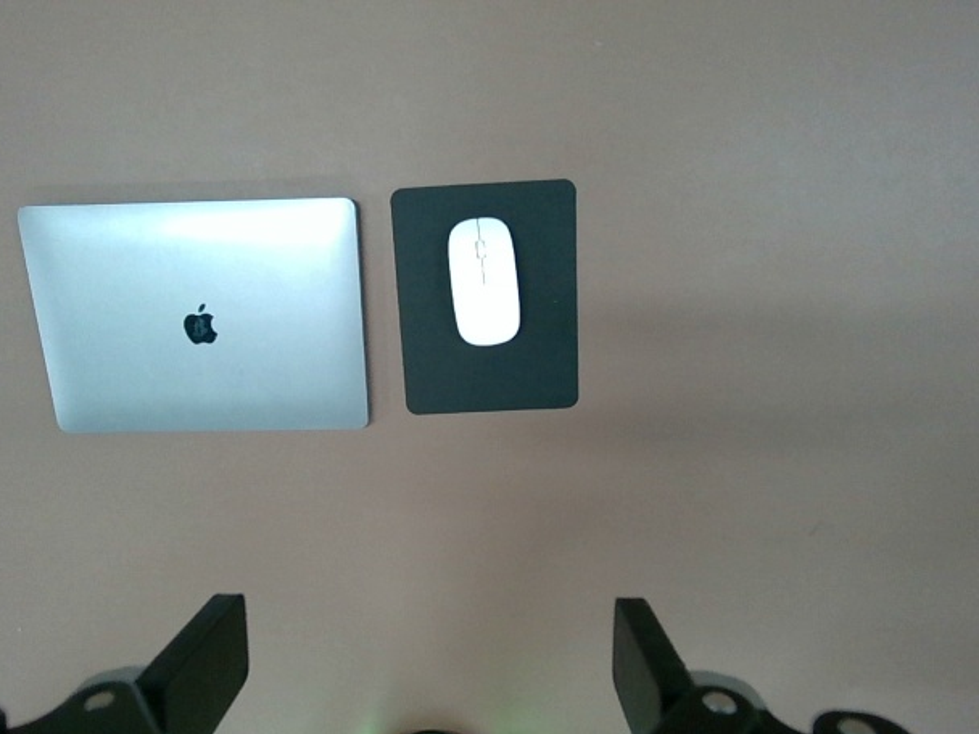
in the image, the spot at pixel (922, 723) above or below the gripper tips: below
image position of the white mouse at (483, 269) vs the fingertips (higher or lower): higher
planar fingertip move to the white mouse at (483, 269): 23 millimetres to the right, then 136 millimetres up
